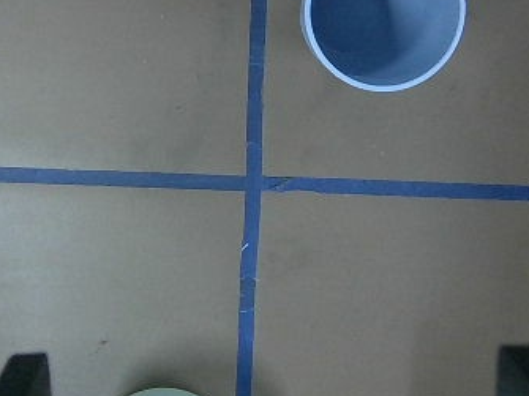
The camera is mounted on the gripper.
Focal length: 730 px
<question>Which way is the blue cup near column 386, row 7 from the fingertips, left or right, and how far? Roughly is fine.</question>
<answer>right 0.09 m</answer>
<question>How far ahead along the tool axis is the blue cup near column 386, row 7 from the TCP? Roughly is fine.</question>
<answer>0.30 m</answer>
